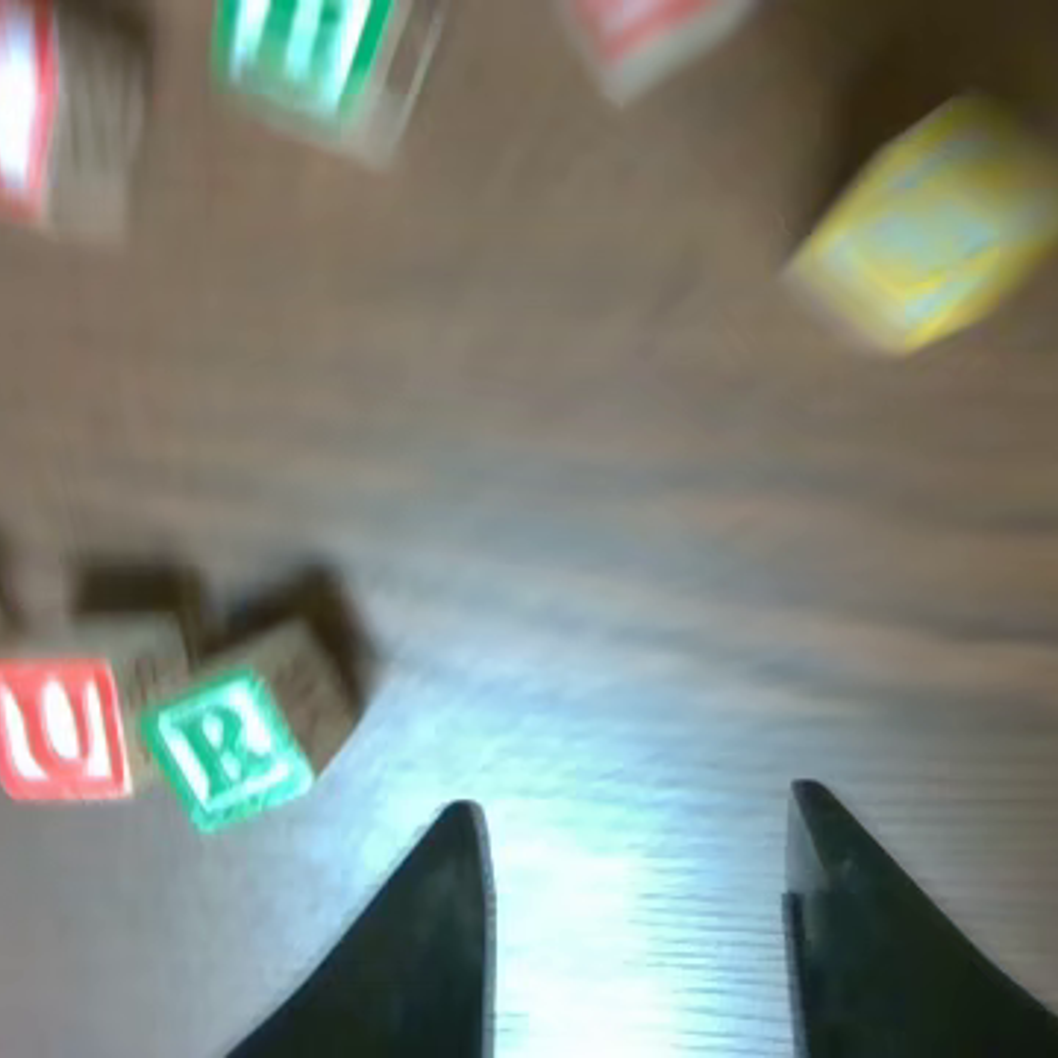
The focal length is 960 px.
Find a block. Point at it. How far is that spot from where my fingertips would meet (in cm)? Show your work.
Where the fingertips would meet: pixel (611, 875), depth ≈ 9.5 cm
Block: pixel (959, 207), depth ≈ 16.8 cm
Ahead = object depth − fingertip depth = 16.8 − 9.5 = 7.3 cm
Right of the fingertips ≈ 6.1 cm
Down from the fingertips ≈ -9.1 cm
Total distance = √(ahead² + right² + down²) = √(7.3² + 6.1² + (-9.1)²) = 13.2 cm
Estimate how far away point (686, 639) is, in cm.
22.0
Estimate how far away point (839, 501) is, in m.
0.21
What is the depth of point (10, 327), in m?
0.22
